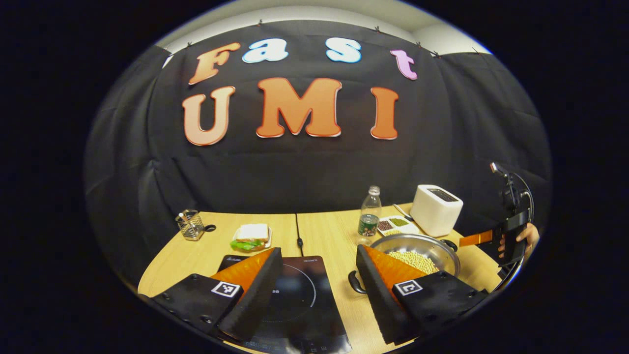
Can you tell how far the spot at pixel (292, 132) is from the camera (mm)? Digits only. 647
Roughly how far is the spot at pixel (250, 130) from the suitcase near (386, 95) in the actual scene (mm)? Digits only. Not found.
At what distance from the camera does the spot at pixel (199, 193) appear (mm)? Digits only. 713
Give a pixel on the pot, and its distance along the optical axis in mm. (427, 244), 342mm
